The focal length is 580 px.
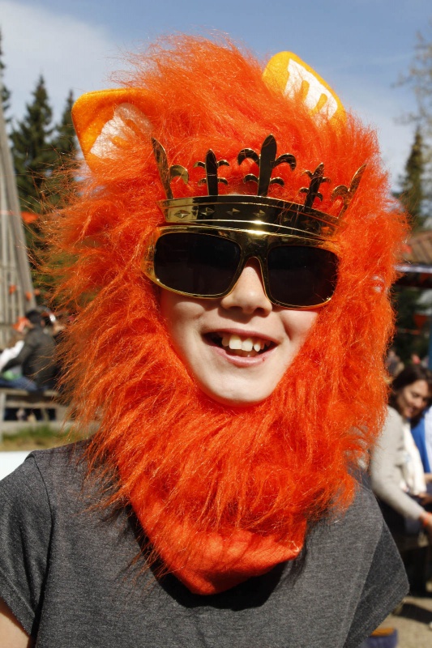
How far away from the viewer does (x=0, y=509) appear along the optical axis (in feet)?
3.55

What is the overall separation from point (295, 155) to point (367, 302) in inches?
13.6

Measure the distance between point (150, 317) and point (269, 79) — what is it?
606mm

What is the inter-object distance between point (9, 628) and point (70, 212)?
2.75 ft

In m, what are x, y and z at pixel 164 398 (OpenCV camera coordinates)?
(-0.11, 0.15, 1.17)

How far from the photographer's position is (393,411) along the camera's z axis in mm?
3242

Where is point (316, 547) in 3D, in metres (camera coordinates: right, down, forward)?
(0.22, 0.48, 1.25)

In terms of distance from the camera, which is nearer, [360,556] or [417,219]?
[360,556]

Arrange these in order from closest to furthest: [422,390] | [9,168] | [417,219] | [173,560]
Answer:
[173,560], [417,219], [422,390], [9,168]

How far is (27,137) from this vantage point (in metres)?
26.7

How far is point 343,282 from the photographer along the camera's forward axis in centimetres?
121

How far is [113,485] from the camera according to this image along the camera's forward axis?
1136 mm

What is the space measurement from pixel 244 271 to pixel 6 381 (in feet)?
18.5

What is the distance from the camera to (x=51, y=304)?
4.70ft

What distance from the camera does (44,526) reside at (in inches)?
42.7

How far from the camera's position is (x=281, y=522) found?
112 cm

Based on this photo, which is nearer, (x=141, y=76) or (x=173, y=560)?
(x=173, y=560)

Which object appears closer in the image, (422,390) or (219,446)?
(219,446)

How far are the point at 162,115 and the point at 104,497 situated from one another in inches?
30.8

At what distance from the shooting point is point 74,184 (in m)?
1.30

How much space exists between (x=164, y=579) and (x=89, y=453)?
29 cm

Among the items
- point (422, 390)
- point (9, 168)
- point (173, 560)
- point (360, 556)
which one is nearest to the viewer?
point (173, 560)

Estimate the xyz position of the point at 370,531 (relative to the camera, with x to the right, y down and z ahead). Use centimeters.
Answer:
(35, 47, 131)
